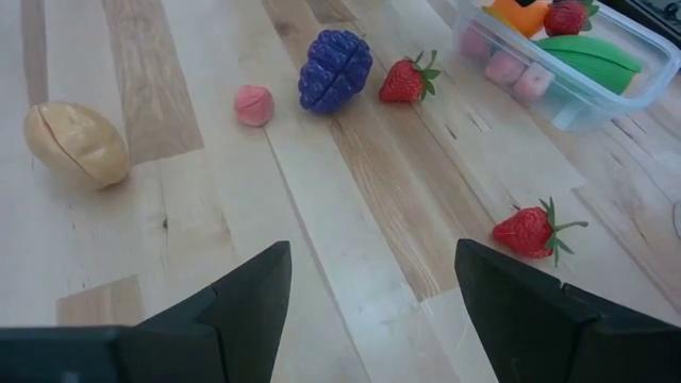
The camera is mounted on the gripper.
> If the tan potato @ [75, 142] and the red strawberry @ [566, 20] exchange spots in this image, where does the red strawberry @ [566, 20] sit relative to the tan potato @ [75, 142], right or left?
Left
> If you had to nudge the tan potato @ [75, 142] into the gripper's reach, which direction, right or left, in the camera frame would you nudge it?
Right
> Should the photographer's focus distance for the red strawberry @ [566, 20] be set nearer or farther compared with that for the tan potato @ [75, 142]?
Farther
